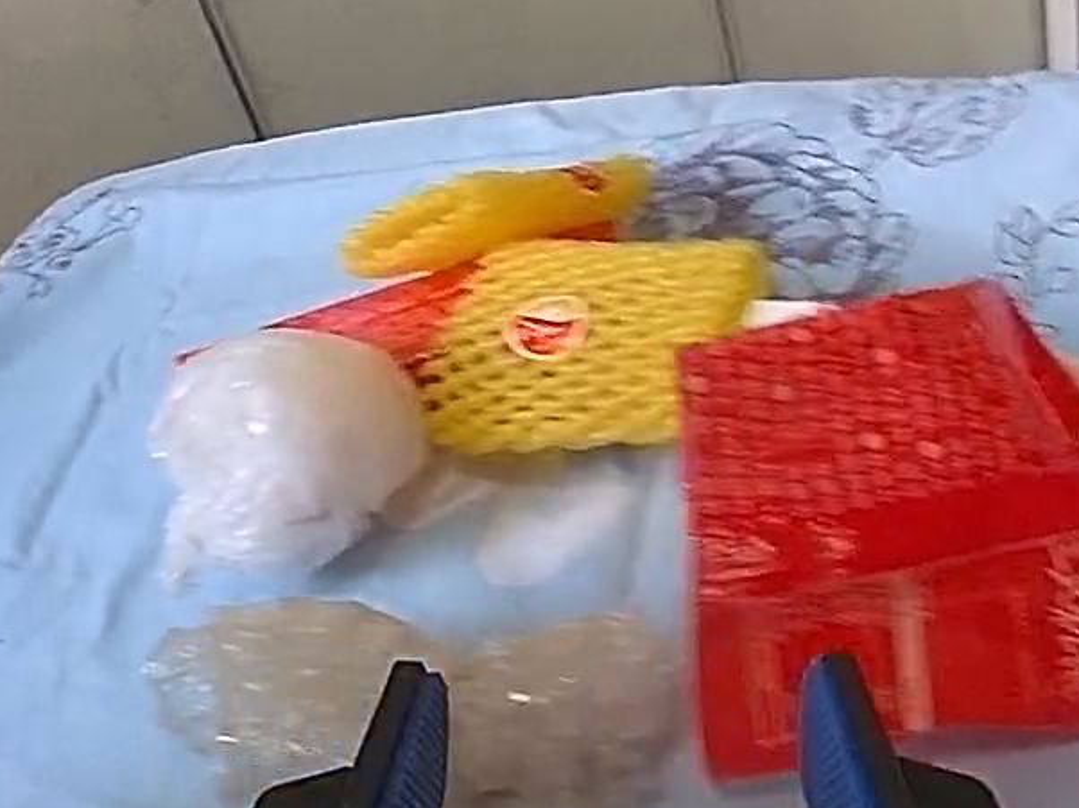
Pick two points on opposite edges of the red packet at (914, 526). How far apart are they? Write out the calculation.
True size ≈ 7.1 cm
Edges: (893, 298), (934, 729)
Size in pixels = √((934 − 893)² + (729 − 298)²) = 433 px
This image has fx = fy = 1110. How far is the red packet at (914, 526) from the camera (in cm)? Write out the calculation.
Distance = focal length × true size / size in pixels = 1110 × 7.1 / 433 = 18.2 cm
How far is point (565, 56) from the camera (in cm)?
86.0
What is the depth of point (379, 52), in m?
0.79
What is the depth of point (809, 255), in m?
0.31
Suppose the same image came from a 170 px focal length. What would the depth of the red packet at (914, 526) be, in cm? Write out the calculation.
Distance = focal length × true size / size in pixels = 170 × 7.1 / 433 = 2.8 cm
